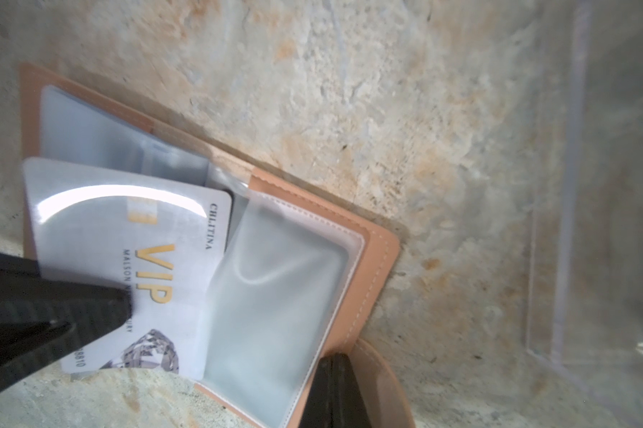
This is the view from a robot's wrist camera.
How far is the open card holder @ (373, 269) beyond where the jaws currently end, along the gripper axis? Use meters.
0.012 meters.
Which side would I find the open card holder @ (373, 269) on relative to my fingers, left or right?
Right.
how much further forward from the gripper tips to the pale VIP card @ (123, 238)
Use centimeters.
1.6 centimeters.
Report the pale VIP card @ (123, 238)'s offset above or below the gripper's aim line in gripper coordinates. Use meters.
Up by 0.044 meters.
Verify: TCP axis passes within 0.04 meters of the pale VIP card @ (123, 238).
No.
